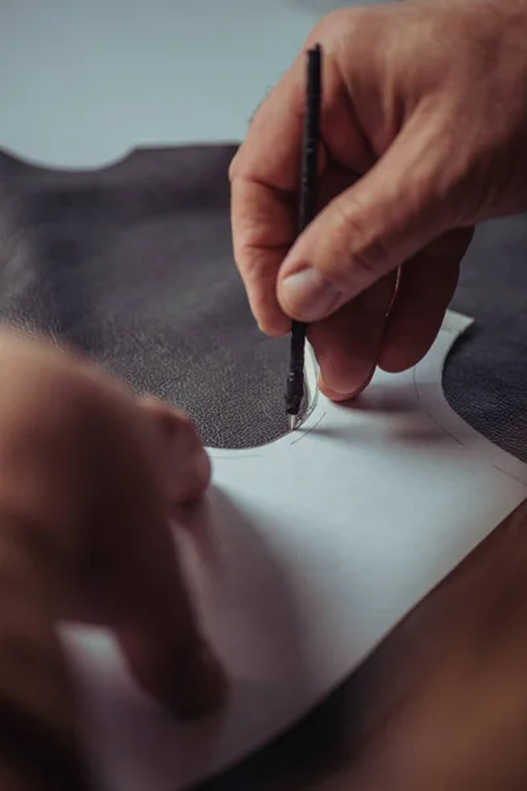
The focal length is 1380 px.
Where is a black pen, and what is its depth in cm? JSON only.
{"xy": [303, 223], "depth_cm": 44.2}
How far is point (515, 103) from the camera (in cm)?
42.3
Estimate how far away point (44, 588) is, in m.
0.352
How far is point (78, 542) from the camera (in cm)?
35.8
